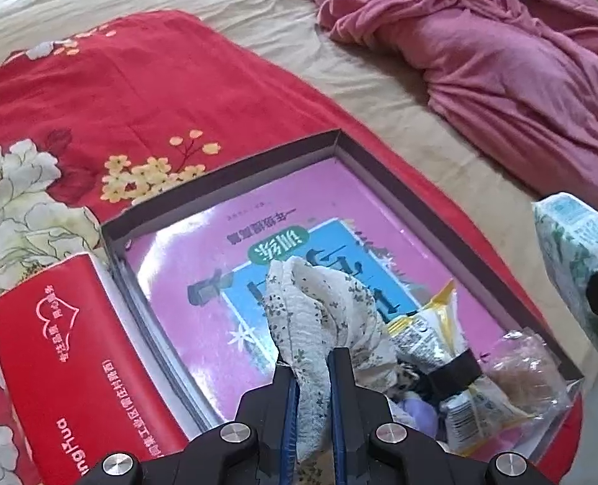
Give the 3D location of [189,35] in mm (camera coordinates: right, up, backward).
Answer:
(-161, 302, -485)

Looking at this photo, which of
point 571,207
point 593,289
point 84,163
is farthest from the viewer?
point 84,163

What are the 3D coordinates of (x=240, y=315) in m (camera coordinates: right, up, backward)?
(-0.039, -0.048, -0.249)

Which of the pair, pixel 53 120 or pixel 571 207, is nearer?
pixel 571 207

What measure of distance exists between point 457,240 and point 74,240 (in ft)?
0.986

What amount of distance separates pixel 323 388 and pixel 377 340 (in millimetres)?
33

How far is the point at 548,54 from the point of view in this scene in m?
0.365

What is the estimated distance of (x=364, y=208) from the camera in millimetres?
320

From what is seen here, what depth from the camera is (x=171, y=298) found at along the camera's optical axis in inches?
9.76

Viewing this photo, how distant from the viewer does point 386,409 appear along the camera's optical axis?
8.8 cm

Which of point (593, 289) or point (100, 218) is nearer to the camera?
point (593, 289)

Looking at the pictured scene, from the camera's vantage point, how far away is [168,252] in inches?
10.45

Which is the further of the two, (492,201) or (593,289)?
(492,201)

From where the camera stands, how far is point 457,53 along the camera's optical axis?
0.397 meters

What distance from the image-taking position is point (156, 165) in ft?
1.082

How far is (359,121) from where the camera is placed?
399mm

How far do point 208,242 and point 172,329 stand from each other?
72 millimetres

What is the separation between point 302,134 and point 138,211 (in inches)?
7.41

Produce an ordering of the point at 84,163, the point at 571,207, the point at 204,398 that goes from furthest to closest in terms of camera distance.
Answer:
the point at 84,163
the point at 204,398
the point at 571,207

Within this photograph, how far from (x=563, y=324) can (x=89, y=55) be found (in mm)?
638

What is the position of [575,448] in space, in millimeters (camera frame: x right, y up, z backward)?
(238, -177, -231)

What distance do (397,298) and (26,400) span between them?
24.2 cm

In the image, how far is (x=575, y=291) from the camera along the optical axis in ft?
0.405
